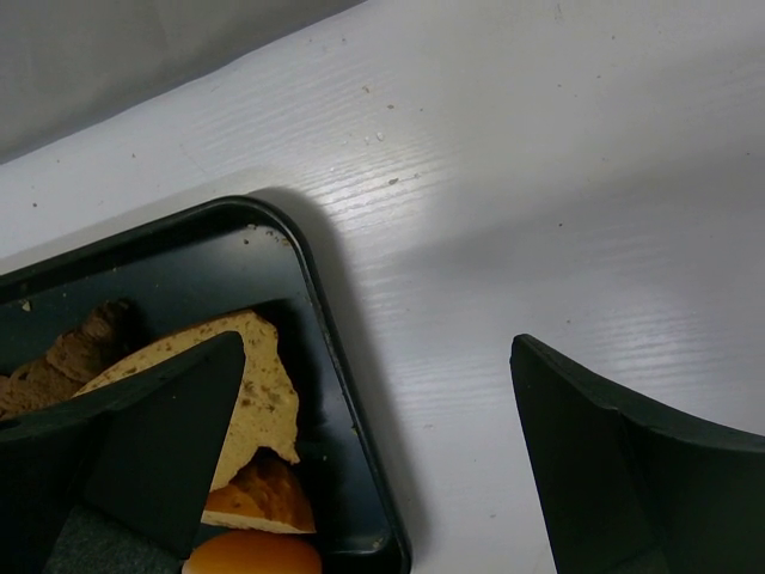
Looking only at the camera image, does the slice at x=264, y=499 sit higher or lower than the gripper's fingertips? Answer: lower
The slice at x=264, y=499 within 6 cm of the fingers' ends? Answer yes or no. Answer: no
